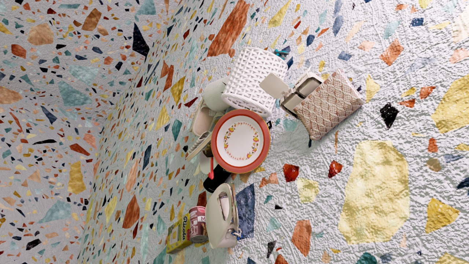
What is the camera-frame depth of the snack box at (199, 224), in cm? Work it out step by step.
Edge pixels: (197, 205), (199, 243)
Real span parallel to the image plane ≈ 14.2 cm
Span in the image = √((199 - 197)² + (243 - 205)²) = 38 px
Focal length ≈ 340 px
Depth = focal length · real span / span in the image = 340 · 14.2 / 38 = 127.1 cm
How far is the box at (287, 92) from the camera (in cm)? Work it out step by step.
Edge pixels: (260, 82), (296, 117)
Real span parallel to the image plane ≈ 15.5 cm
Span in the image = √((296 - 260)² + (117 - 82)²) = 50 px
Depth = focal length · real span / span in the image = 340 · 15.5 / 50 = 105.4 cm
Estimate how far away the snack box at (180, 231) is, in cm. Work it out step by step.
Edge pixels: (188, 213), (167, 253)
Real span parallel to the image plane ≈ 18.7 cm
Span in the image = √((188 - 167)² + (253 - 213)²) = 45 px
Depth = focal length · real span / span in the image = 340 · 18.7 / 45 = 141.3 cm
